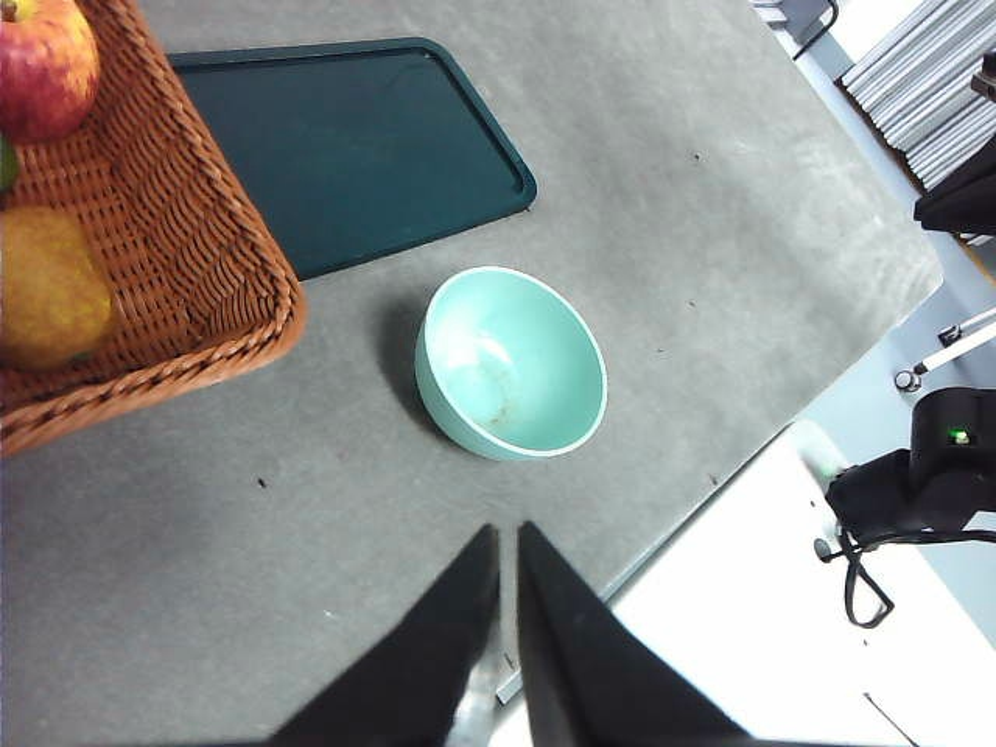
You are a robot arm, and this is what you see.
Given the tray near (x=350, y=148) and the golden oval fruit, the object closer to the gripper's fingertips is the golden oval fruit.
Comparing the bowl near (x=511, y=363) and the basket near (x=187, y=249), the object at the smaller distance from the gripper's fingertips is the basket.
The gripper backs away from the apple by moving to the right.
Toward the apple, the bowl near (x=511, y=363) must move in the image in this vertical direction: up.
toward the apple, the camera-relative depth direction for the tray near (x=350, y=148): closer
